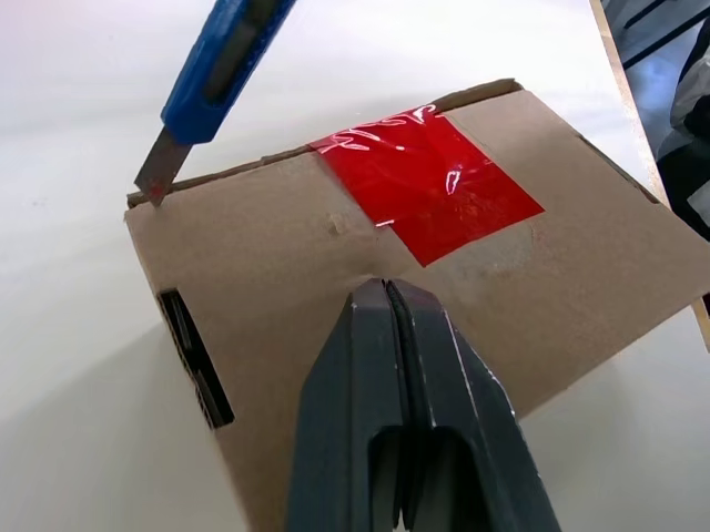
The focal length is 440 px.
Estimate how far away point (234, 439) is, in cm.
8.4
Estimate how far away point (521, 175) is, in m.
0.130
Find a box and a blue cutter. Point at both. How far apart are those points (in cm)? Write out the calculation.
Box: at (279, 278), depth ≈ 10.4 cm
Blue cutter: at (216, 67), depth ≈ 8.2 cm
Difference in the image plane ≈ 4.1 cm
Depth difference = 10.4 − 8.2 = 2.2 cm
Distance = √(difference in the image plane² + depth difference²) = √(4.1² + 2.2²) = 4.7 cm
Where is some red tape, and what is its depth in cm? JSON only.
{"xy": [433, 183], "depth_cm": 12.6}
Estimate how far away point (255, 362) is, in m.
0.091
